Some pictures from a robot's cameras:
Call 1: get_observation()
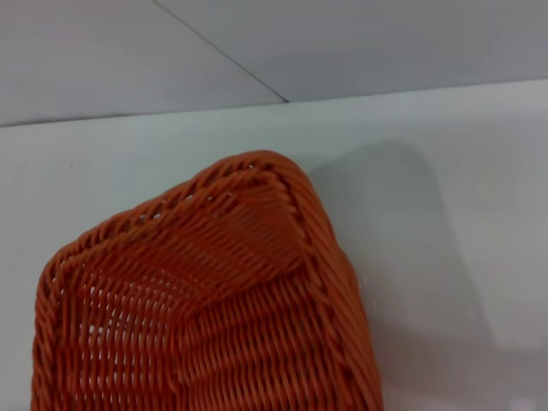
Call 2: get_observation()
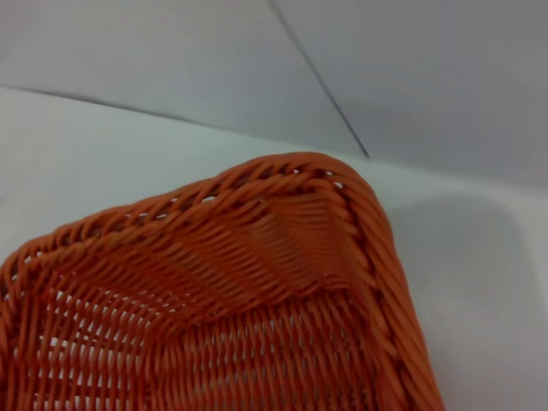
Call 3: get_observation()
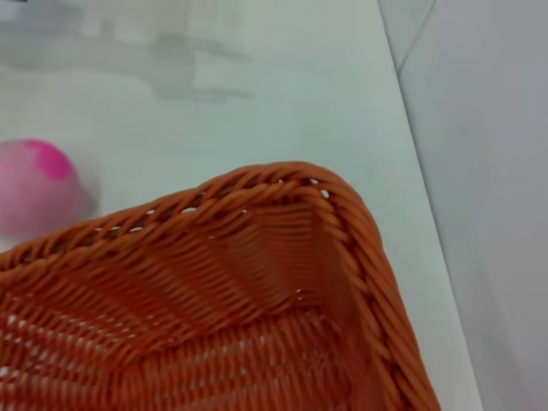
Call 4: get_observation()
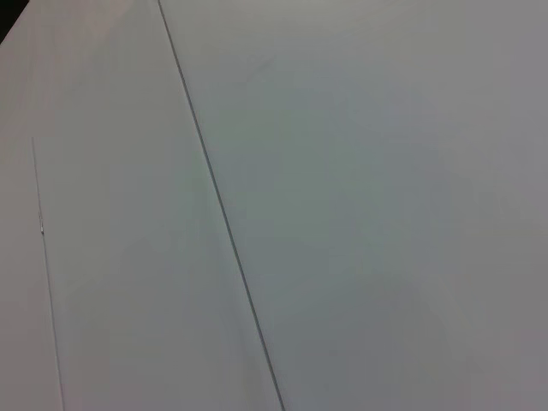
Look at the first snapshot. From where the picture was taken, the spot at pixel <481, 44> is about 261 millimetres away.
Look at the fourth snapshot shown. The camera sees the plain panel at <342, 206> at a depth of 508 millimetres.
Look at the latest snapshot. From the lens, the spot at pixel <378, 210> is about 481 millimetres away.
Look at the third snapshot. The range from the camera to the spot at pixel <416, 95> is 503 millimetres.
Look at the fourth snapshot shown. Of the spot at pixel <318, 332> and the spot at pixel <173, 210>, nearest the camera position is the spot at pixel <318, 332>.
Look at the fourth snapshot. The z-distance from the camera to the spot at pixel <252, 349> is 553 millimetres.
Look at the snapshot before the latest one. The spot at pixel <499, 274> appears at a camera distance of 348 millimetres.
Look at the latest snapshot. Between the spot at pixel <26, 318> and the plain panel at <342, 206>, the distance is 653 millimetres.
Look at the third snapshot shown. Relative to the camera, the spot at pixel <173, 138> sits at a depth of 433 millimetres.
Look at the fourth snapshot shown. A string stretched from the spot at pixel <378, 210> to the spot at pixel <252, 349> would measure 205 millimetres.
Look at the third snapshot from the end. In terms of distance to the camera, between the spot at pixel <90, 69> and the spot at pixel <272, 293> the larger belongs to the spot at pixel <90, 69>.
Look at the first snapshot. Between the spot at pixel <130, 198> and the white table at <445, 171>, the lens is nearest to the white table at <445, 171>.
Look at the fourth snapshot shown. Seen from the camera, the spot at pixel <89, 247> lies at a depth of 793 millimetres.
